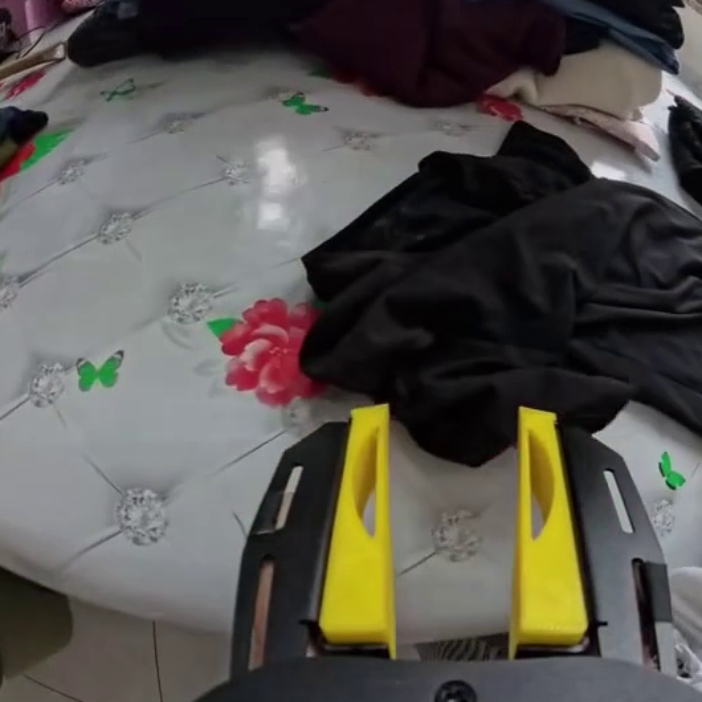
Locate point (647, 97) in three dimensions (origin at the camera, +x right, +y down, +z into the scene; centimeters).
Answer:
(50.4, -52.7, 47.7)

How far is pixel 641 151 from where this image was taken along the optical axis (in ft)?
1.81

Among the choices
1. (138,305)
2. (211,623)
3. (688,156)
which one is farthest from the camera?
(688,156)

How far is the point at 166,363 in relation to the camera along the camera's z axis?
30.4 cm

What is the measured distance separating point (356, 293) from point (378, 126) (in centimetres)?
30.6

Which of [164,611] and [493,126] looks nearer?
[164,611]

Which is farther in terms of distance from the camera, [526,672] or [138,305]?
[138,305]

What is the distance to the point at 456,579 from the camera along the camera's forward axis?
0.794 ft

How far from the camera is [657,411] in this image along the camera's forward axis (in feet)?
1.03

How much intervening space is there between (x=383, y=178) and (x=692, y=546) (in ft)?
1.80

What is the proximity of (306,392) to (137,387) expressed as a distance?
14.4cm

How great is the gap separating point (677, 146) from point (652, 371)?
0.72 m

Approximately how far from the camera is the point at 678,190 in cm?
56.3

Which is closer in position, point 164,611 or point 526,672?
point 526,672

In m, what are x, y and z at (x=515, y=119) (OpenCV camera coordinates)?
(0.245, -0.404, 0.534)

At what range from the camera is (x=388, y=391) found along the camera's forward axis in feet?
0.93

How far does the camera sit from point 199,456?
27.1cm

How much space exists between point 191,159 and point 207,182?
0.172 ft

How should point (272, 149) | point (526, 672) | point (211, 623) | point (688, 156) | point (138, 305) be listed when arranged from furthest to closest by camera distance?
point (688, 156), point (272, 149), point (138, 305), point (211, 623), point (526, 672)

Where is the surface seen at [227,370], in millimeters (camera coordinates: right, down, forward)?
(-101, 13, 305)

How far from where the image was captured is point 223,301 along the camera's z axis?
0.33 meters

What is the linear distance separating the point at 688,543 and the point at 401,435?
13.36 inches

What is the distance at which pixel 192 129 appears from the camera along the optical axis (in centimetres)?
43.7
